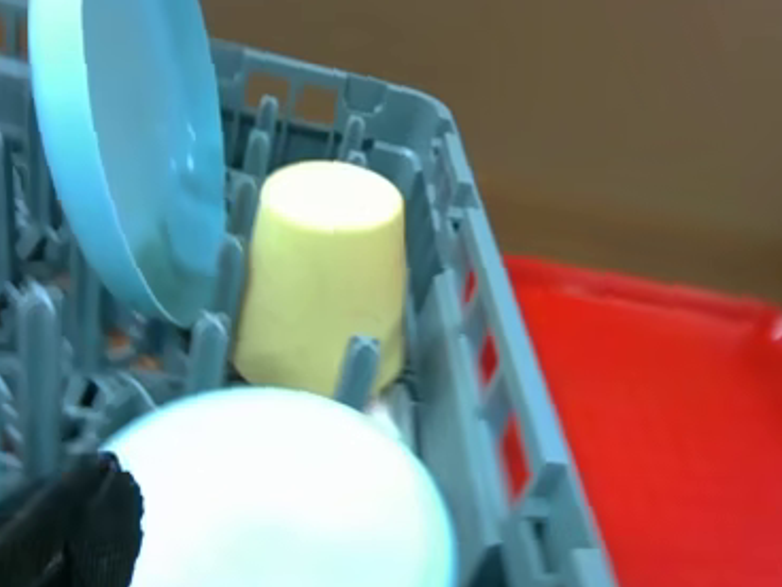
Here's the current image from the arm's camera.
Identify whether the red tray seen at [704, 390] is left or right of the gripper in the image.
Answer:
right
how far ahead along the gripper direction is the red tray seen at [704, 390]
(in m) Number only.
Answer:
0.288
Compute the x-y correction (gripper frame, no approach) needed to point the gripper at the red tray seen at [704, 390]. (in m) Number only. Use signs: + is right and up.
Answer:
(0.151, -0.209)
